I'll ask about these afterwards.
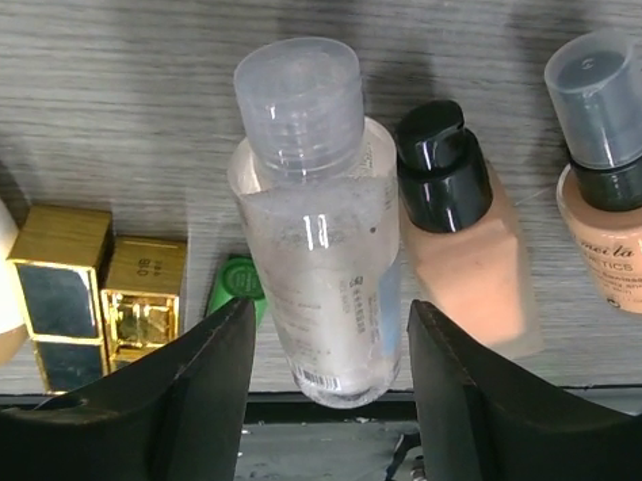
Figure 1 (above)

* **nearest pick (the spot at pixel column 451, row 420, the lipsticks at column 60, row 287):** the spot at pixel column 451, row 420
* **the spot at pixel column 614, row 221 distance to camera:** 13.8 cm
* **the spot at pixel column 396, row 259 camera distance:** 14.0 cm
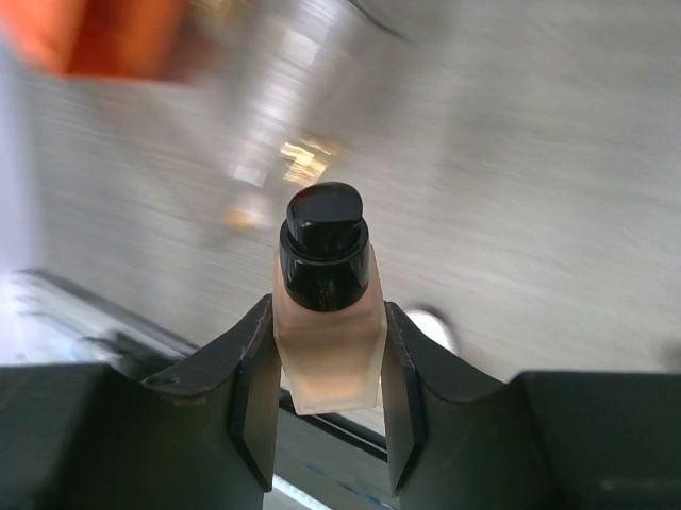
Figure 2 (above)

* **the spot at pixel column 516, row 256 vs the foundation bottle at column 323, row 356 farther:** the spot at pixel column 516, row 256
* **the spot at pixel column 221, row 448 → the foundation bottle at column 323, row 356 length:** 5.9 cm
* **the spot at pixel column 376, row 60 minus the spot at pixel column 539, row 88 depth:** 4.3 cm
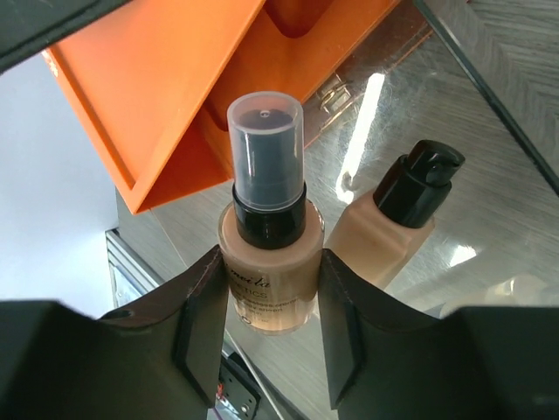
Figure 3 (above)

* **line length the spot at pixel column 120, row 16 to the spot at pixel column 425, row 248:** 22.1 cm
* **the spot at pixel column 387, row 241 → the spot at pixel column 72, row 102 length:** 17.8 cm
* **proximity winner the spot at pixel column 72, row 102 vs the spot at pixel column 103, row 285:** the spot at pixel column 72, row 102
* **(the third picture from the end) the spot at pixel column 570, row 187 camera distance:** 14.9 cm
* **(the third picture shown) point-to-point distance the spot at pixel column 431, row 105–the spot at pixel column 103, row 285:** 70.9 cm
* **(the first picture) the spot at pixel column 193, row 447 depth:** 8.9 cm
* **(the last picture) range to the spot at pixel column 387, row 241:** 13.4 cm
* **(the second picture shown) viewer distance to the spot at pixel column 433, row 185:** 32.7 cm
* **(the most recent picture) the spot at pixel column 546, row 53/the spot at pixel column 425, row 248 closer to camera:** the spot at pixel column 546, row 53
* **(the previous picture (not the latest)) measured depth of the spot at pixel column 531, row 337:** 32.5 cm
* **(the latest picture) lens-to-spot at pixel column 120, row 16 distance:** 13.7 cm
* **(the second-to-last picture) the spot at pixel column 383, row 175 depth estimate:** 34.3 cm
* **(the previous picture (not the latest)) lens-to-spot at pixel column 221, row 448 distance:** 6.6 cm
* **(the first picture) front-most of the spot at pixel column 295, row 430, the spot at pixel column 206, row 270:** the spot at pixel column 206, row 270
